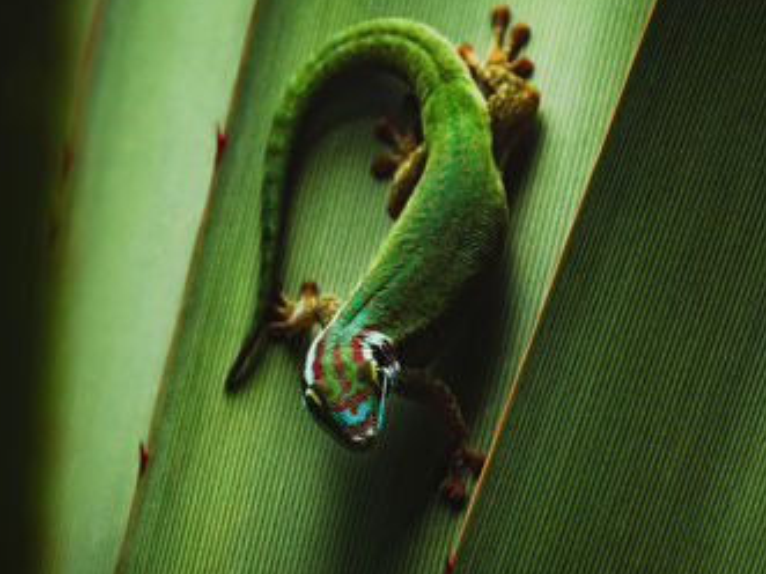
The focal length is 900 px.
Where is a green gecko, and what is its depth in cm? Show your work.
Pixel: (420, 234)
Edge pixels: (345, 443), (498, 8)
Apparent span = sqrt((498 - 345)^2 + (443 - 8)^2) = 461 px
Actual span: about 5.6 cm
Depth = focal length * actual span / apparent span = 900 * 5.6 / 461 = 10.9 cm
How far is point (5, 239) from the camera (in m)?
0.102
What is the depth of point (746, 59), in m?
0.078
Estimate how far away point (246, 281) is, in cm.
9.7
